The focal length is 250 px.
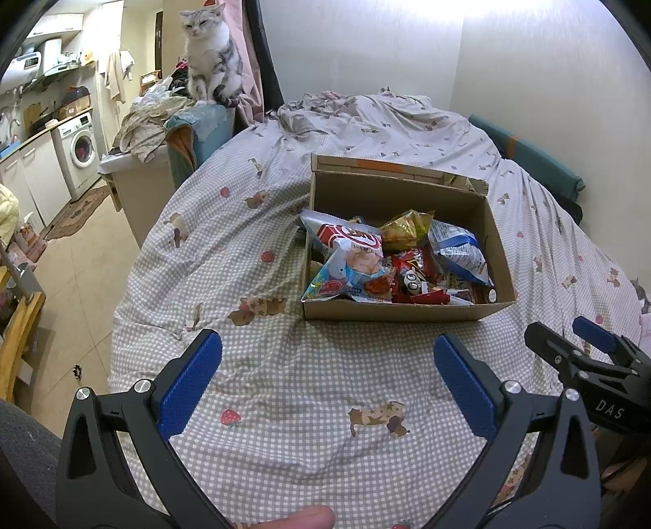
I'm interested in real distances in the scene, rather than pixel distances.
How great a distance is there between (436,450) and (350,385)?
13.0 cm

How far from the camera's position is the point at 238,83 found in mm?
593

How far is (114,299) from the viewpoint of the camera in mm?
856

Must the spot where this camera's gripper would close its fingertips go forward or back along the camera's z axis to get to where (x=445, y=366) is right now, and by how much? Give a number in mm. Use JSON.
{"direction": "back", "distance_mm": 37}

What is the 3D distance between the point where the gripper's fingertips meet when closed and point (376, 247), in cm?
16.1

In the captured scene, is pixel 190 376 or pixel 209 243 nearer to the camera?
pixel 190 376

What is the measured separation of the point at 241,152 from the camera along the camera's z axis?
561mm

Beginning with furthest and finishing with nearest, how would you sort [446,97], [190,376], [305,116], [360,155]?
[446,97]
[305,116]
[360,155]
[190,376]

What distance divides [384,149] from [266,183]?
0.50 meters

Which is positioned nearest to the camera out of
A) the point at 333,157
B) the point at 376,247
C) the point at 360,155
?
the point at 376,247

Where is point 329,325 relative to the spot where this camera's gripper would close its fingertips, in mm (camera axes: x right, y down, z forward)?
(4, 48, 183)

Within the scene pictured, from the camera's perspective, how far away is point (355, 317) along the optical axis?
301mm

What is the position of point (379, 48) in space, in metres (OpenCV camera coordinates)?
(0.346, -1.397, 1.177)

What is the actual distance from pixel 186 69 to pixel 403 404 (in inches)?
46.94

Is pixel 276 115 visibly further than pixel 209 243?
Yes

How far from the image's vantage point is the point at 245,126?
854 mm

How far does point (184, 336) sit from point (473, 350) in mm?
394

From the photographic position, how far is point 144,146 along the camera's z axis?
55.8cm

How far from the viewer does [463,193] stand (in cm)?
34.1

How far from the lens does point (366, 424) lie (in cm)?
22.3

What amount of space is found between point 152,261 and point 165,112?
56.8 centimetres

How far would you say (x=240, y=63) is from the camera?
1.835ft

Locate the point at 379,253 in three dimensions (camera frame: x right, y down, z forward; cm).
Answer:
(5.6, -0.8, 26.7)

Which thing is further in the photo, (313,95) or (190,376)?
(313,95)

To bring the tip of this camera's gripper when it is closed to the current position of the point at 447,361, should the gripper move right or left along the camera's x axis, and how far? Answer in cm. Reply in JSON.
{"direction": "right", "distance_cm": 5.2}

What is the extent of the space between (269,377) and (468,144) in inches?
46.10

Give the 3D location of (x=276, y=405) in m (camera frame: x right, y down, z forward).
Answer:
(-0.053, 0.153, 0.229)
